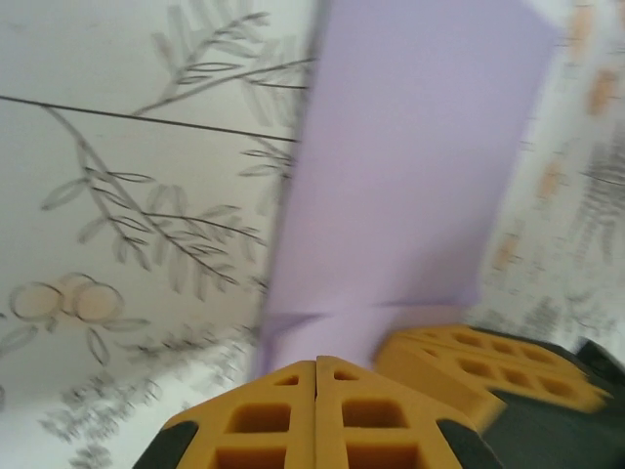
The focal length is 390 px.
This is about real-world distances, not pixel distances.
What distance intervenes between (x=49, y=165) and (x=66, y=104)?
1.1 cm

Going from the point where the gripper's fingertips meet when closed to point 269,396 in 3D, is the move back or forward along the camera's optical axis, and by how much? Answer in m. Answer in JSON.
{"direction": "back", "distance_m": 0.021}

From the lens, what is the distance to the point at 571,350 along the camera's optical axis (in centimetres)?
25.2

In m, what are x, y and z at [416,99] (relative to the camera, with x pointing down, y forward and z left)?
(-0.038, 0.108, -0.031)

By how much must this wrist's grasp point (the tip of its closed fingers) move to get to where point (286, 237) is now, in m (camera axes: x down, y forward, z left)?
(-0.034, 0.007, 0.008)

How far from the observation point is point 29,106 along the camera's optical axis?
6.4cm

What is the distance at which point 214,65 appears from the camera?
7.7 cm

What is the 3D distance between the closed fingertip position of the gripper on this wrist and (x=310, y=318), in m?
0.02

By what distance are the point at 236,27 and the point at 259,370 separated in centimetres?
8.8

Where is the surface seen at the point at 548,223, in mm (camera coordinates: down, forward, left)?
(-5, 175, -110)

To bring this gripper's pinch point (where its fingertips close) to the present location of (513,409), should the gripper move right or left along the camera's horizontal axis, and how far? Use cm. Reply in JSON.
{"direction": "right", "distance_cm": 5.3}

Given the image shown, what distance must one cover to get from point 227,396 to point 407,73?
0.298 ft

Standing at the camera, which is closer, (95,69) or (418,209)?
(95,69)

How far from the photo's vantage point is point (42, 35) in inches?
2.44

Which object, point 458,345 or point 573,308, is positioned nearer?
point 458,345

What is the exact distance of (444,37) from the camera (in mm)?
106

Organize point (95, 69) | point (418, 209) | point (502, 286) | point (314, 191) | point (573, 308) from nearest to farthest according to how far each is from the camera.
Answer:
1. point (95, 69)
2. point (314, 191)
3. point (418, 209)
4. point (502, 286)
5. point (573, 308)

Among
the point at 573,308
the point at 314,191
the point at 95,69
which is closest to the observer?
the point at 95,69

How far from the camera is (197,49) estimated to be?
7.4cm

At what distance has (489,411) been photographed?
103 mm

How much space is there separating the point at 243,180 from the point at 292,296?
1.47 inches

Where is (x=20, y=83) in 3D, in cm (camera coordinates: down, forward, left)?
(-2.5, 6.2, 4.7)

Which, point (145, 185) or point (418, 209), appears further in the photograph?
point (418, 209)

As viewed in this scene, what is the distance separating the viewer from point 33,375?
0.08 m

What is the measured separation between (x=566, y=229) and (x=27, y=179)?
8.43 inches

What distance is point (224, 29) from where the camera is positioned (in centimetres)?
7.6

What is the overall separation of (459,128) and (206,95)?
0.08m
